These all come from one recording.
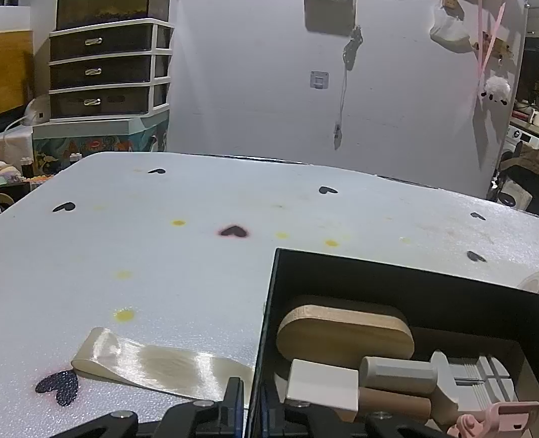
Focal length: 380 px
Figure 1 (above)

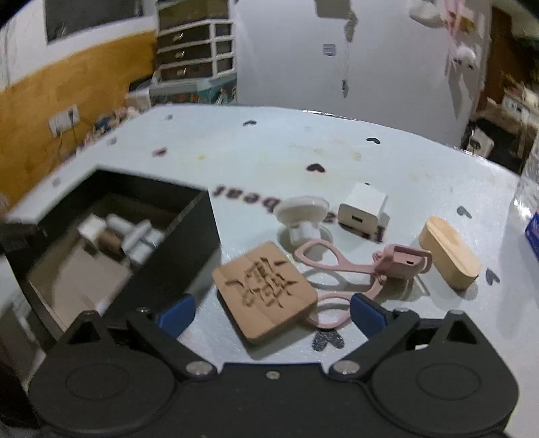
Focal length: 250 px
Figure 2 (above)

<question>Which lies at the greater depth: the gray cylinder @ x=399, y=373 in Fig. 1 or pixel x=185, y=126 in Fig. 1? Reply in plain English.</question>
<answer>Pixel x=185, y=126 in Fig. 1, by depth.</answer>
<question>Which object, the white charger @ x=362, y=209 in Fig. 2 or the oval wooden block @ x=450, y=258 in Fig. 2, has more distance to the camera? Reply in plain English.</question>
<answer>The white charger, it's more distant.</answer>
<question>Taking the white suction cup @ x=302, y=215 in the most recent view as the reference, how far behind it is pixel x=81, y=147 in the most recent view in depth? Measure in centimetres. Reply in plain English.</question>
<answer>By about 63.5cm.</answer>
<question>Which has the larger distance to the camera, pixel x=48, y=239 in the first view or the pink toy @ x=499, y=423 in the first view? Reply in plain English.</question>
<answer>It would be pixel x=48, y=239 in the first view.</answer>
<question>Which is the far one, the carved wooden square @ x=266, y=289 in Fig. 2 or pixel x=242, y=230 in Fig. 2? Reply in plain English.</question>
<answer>Pixel x=242, y=230 in Fig. 2 is further away.</answer>
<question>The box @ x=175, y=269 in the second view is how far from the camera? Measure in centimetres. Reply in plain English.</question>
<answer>The camera is 19.5cm from the box @ x=175, y=269 in the second view.</answer>
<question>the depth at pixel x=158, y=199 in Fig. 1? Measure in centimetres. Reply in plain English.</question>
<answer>Looks like 45.3cm.</answer>
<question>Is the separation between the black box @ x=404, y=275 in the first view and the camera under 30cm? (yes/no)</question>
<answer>Yes.</answer>
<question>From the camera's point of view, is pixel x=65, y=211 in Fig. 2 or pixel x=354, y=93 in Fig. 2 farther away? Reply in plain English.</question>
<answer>Probably pixel x=354, y=93 in Fig. 2.</answer>
